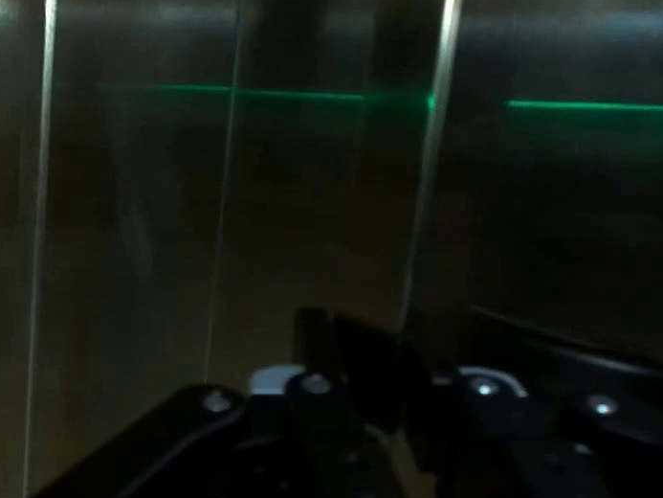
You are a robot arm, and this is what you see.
Depth estimate for the surface at (591, 472), please. Use cm. Tell me briefly.

The range from the camera to the surface at (591, 472) is 10.1 cm.

Distance between the surface at (578, 497) and the surface at (591, 472) please
Use cm. Tell me briefly.

The distance separating the surface at (578, 497) and the surface at (591, 472) is roughly 0.8 cm.

Any idea how far the surface at (366, 473) is from the surface at (340, 444)? Use cm. Tell me briefly.

The surface at (366, 473) and the surface at (340, 444) sit about 0.8 cm from each other.

